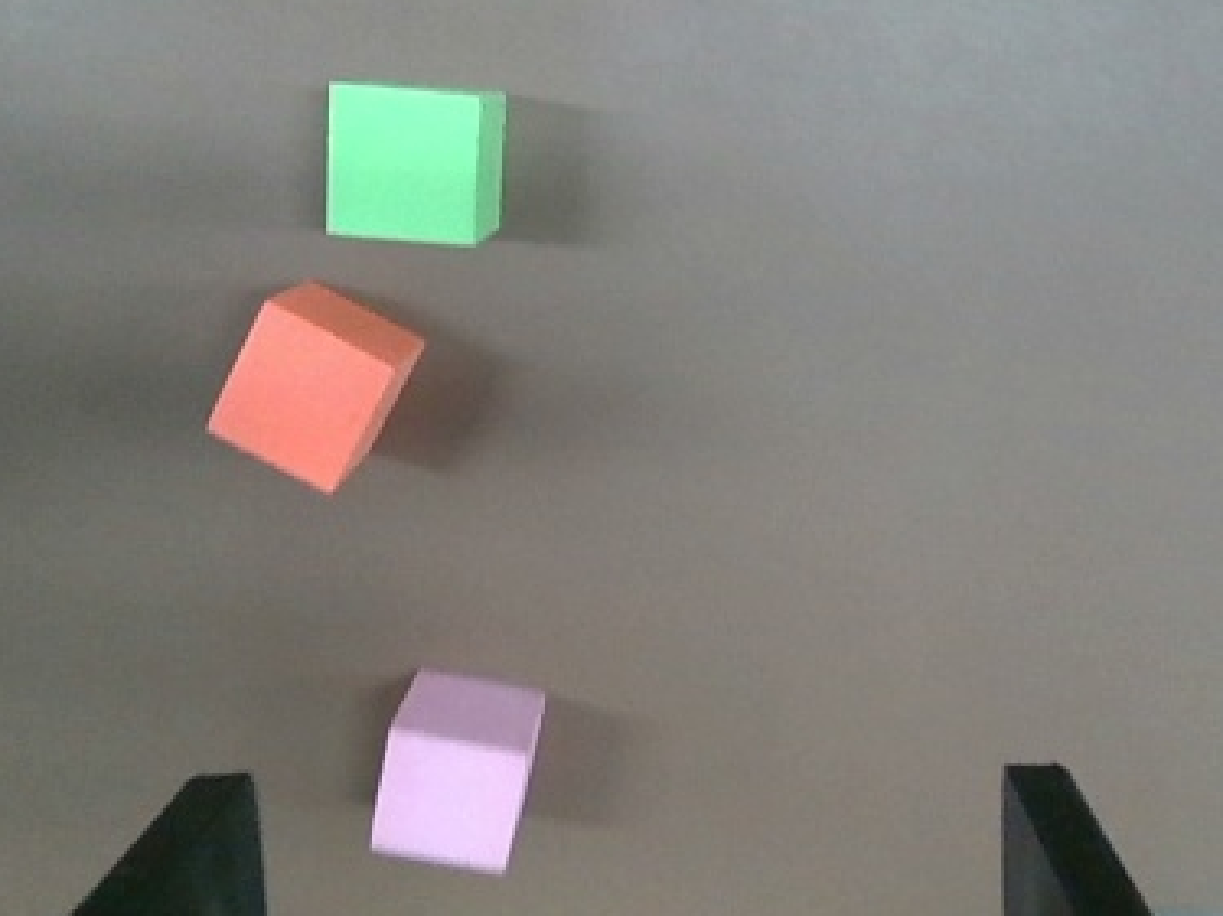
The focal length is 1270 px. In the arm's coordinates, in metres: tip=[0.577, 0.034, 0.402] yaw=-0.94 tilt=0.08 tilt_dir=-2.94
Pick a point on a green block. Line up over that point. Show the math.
Green block: at (409, 151)
Going straight down, the gripper lands at: (718, 286)
Gap right in the picture ≈ -0.119 m
Gap up in the picture ≈ 0.064 m
Picture right, in the arm's axes = (cos(yaw), sin(yaw)) = (cos(-0.94), sin(-0.94)) = (0.590, -0.808)
Picture up, in the arm's axes = (-sin(yaw), cos(yaw)) = (0.808, 0.590)
Move = gap right * picture right + gap up * picture up = -0.119 * (0.590, -0.808) + 0.064 * (0.808, 0.590) = (-0.018, 0.134) m
New position = tip + move = (0.577, 0.034) + (-0.018, 0.134) = (0.559, 0.168) m
Distance to move = sqrt((-0.018)^2 + 0.134^2) = 0.135 m
Lined up before moving (within 0.02 m)? 0.135 >= 0.02, so no
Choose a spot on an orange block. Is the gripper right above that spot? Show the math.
Orange block: at (324, 369)
Going straight down, the gripper lands at: (718, 286)
Gap right in the picture ≈ -0.160 m
Gap up in the picture ≈ -0.024 m
Picture right, in the arm's axes = (cos(yaw), sin(yaw)) = (cos(-0.94), sin(-0.94)) = (0.590, -0.808)
Picture up, in the arm's axes = (-sin(yaw), cos(yaw)) = (0.808, 0.590)
Move = gap right * picture right + gap up * picture up = -0.160 * (0.590, -0.808) + (-0.024) * (0.808, 0.590) = (-0.114, 0.115) m
New position = tip + move = (0.577, 0.034) + (-0.114, 0.115) = (0.463, 0.149) m
Distance to move = sqrt((-0.114)^2 + 0.115^2) = 0.162 m
Lined up (within 0.02 m)? 0.162 >= 0.02, so no
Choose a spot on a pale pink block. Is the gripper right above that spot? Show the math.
Pale pink block: at (461, 748)
Going straight down, the gripper lands at: (718, 286)
Gap right in the picture ≈ -0.114 m
Gap up in the picture ≈ -0.195 m
Picture right, in the arm's axes = (cos(yaw), sin(yaw)) = (cos(-0.94), sin(-0.94)) = (0.590, -0.808)
Picture up, in the arm's axes = (-sin(yaw), cos(yaw)) = (0.808, 0.590)
Move = gap right * picture right + gap up * picture up = -0.114 * (0.590, -0.808) + (-0.195) * (0.808, 0.590) = (-0.225, -0.023) m
New position = tip + move = (0.577, 0.034) + (-0.225, -0.023) = (0.352, 0.011) m
Distance to move = sqrt((-0.225)^2 + (-0.023)^2) = 0.226 m
Lined up (within 0.02 m)? 0.226 >= 0.02, so no
